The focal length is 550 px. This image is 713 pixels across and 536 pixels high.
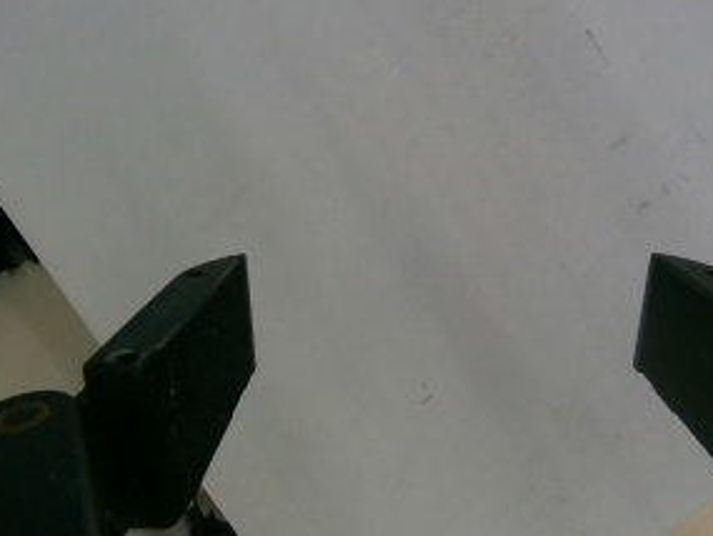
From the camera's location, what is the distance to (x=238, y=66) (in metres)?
0.219

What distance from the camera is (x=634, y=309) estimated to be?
20.8 cm

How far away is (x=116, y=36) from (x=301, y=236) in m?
0.111

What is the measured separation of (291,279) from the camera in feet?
0.727

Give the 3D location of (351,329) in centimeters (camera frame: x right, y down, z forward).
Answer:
(-0.2, 2.5, 22.0)

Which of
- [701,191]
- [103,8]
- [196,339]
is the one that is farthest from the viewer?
[103,8]

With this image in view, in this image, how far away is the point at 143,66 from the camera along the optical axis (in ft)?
0.733

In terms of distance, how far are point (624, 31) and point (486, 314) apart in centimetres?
12.3

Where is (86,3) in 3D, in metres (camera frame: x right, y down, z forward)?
(-0.109, -0.107, 0.225)

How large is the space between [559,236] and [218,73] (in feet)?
0.493

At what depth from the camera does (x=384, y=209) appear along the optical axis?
0.709 feet

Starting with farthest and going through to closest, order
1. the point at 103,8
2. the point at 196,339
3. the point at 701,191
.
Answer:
the point at 103,8, the point at 701,191, the point at 196,339

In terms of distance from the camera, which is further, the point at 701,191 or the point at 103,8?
the point at 103,8

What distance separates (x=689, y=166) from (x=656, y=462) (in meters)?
0.118

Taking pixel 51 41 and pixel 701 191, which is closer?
pixel 701 191

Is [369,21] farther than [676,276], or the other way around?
[369,21]

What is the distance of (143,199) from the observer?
0.743 feet

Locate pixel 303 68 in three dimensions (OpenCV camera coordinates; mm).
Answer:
(-21, -79, 216)

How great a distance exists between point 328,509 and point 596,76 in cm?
20.4

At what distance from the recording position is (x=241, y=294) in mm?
101

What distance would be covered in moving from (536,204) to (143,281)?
161 mm

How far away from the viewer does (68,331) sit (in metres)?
0.363

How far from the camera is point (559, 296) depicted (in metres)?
0.211
